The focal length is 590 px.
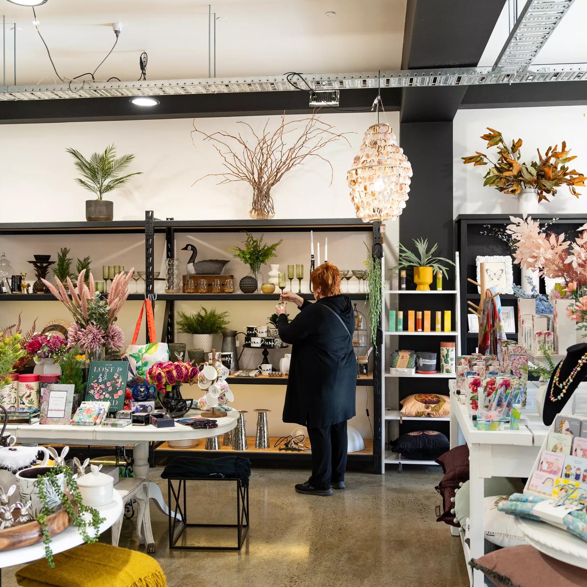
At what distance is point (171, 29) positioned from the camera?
164 inches

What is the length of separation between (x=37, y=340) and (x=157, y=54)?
2593 mm

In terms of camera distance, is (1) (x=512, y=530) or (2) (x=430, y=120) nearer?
(1) (x=512, y=530)

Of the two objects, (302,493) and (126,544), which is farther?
(302,493)

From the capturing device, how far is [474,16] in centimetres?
317

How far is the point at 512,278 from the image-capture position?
5.04 metres

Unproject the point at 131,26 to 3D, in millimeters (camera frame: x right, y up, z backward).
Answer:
(-1132, 1867, -4109)

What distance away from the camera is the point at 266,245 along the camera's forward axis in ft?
17.5

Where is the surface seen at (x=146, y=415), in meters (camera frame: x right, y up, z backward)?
(-0.77, -0.64, -3.10)

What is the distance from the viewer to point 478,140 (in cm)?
528

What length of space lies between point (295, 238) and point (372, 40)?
1.82m

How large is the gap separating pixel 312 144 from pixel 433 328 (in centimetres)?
199

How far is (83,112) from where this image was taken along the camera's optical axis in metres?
5.47

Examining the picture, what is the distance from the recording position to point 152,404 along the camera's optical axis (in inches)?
125

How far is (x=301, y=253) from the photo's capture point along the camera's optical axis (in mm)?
5418

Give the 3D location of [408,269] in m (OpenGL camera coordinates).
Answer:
(1.01, 0.22, -5.20)

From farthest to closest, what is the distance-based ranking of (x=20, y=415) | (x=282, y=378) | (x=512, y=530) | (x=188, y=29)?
(x=282, y=378) > (x=188, y=29) > (x=20, y=415) > (x=512, y=530)

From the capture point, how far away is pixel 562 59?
474 centimetres

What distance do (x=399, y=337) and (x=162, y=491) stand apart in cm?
236

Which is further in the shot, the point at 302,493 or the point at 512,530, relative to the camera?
the point at 302,493

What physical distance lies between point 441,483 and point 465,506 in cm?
34

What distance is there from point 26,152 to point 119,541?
4.01 m

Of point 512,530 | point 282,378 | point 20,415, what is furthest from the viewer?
point 282,378
